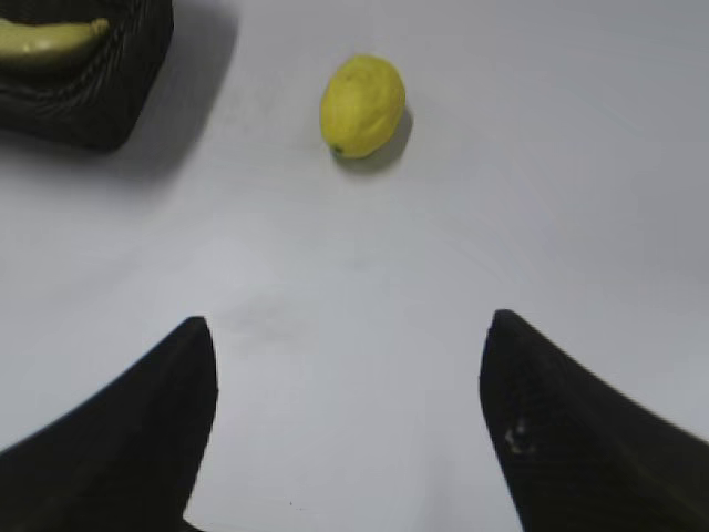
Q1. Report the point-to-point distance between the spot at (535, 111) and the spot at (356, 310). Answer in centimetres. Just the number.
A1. 21

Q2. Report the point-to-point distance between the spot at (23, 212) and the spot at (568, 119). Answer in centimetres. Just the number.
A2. 42

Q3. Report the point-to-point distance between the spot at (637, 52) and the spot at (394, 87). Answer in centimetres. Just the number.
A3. 21

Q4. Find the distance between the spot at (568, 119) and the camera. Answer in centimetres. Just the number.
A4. 42

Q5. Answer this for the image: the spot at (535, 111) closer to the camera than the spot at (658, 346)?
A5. No.

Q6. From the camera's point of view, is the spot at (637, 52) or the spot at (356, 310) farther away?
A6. spot at (637, 52)

